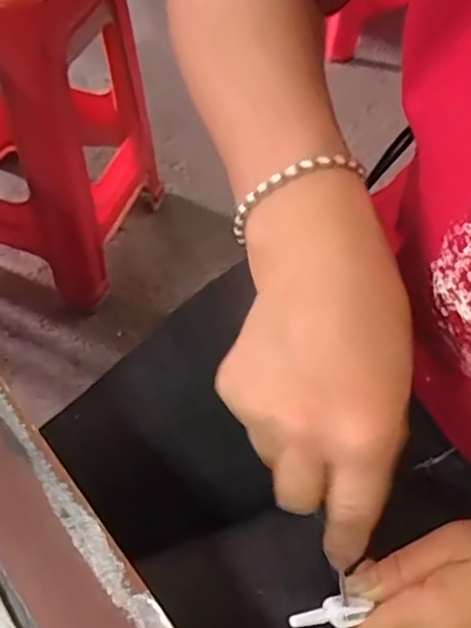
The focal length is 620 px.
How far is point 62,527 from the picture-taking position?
8.81 inches

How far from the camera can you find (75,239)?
114.8 cm

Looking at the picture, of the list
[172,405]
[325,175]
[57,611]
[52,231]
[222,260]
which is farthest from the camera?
[222,260]

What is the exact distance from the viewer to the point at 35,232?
109.7 cm

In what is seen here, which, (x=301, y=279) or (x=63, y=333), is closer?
(x=301, y=279)

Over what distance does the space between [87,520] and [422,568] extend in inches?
6.27

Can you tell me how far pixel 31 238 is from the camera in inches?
43.38

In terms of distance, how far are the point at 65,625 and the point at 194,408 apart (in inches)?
7.61

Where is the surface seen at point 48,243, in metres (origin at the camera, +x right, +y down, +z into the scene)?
(-0.336, -0.123, 1.125)

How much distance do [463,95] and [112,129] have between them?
109.6cm

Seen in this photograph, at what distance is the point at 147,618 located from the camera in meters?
0.204

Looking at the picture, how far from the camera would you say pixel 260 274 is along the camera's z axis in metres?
0.269

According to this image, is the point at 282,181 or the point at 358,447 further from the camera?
the point at 282,181

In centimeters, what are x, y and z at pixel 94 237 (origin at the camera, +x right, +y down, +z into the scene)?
(-26.2, -13.8, 116.6)

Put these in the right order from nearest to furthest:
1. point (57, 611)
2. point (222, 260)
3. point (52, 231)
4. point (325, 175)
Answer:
point (57, 611) < point (325, 175) < point (52, 231) < point (222, 260)

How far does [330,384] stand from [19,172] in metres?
1.420

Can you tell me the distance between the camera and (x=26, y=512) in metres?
0.228

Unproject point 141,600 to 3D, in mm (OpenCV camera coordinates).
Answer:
(-33, 101, 208)

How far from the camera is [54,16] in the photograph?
3.009 ft

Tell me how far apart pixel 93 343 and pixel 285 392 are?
3.011ft

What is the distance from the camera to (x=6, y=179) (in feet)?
4.929

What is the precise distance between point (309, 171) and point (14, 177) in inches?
54.10
